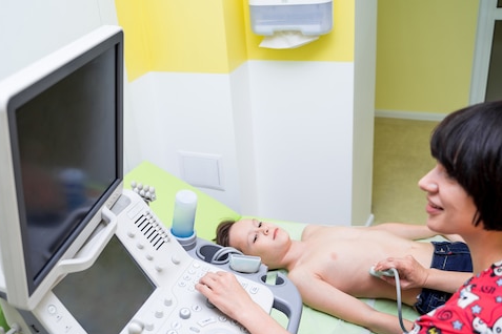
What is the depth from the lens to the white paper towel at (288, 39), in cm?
205.9
